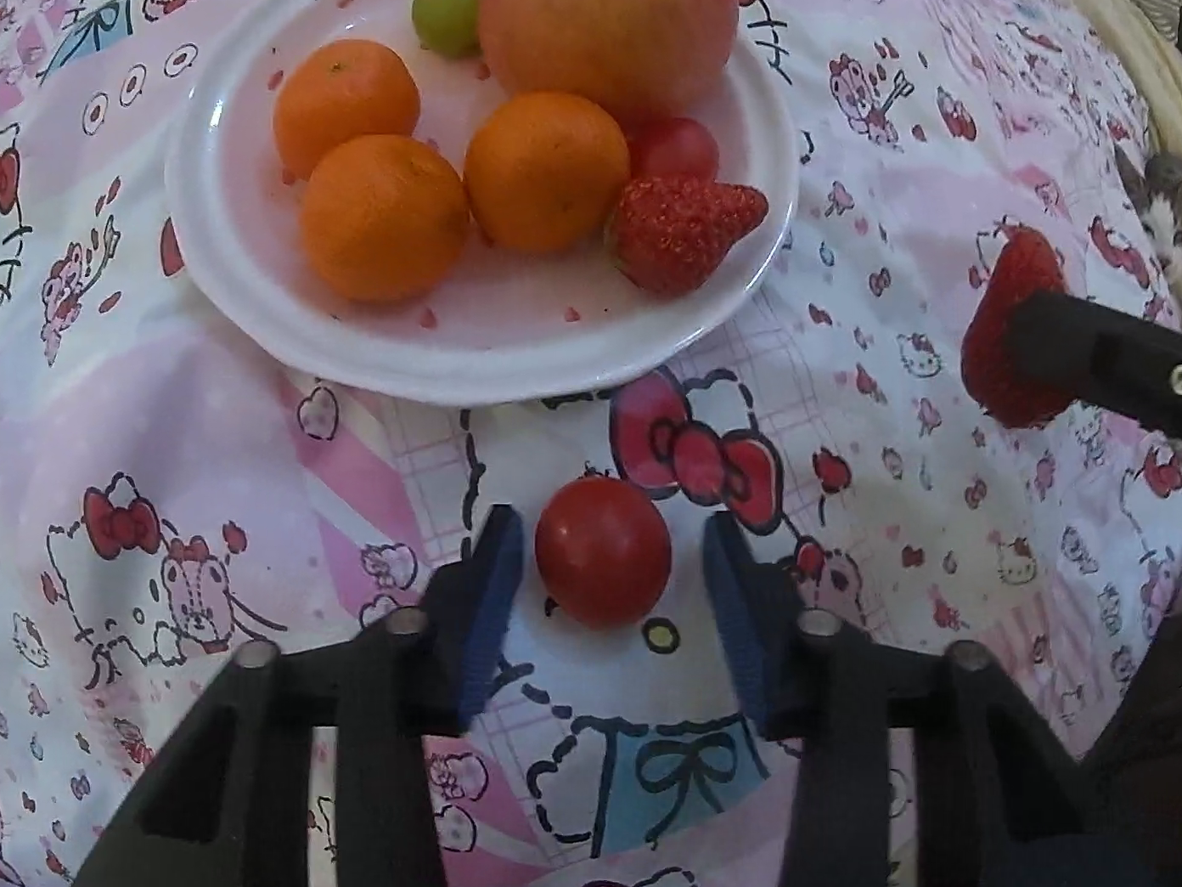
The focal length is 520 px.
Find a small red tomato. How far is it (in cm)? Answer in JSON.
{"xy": [605, 548], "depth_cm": 10.4}
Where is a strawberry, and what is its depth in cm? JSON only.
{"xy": [671, 229], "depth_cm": 11.6}
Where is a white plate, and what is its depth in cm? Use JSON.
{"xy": [510, 330], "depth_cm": 13.0}
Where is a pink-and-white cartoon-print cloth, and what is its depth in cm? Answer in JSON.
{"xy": [166, 429], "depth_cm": 9.7}
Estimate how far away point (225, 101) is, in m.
0.111
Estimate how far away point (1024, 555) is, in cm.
13.8
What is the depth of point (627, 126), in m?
0.139
